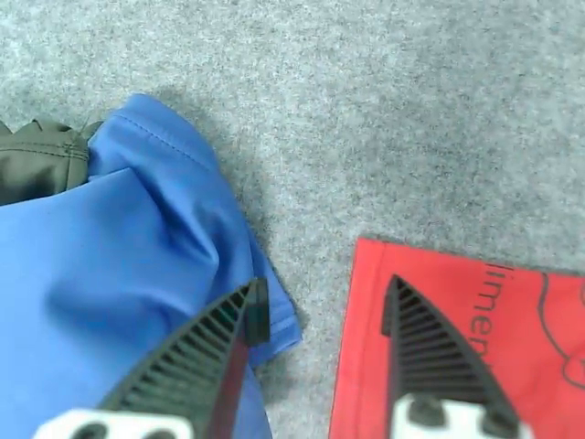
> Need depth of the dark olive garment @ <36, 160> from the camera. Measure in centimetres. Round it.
19 centimetres
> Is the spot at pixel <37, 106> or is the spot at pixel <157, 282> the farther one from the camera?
The spot at pixel <37, 106>
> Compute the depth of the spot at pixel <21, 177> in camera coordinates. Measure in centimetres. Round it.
19 centimetres
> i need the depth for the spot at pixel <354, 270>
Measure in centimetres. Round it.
26 centimetres
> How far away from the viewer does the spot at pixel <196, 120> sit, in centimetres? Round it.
26 centimetres
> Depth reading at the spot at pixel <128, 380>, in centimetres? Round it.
9 centimetres
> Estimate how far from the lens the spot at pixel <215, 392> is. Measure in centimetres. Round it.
8 centimetres
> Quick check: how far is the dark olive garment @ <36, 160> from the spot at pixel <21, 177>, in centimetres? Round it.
1 centimetre
